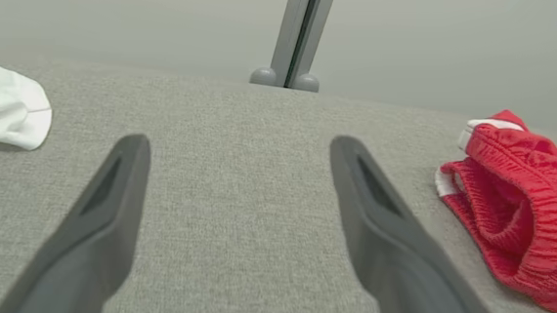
So which is further, the spot at <308, 43> or the spot at <246, 229>? spot at <308, 43>
distance camera the spot at <212, 272>
[cm] 23.7
How far from the camera would you say the spot at <319, 260> is, in cm? 25.8
how far apart the spot at <246, 229> and the spot at <212, 272>
[cm] 3.6
The spot at <314, 250> or the spot at <393, 37>: which one is farther away from the camera? spot at <393, 37>
So how far away from us is the spot at <209, 58> in this picture, in cm? 72.2
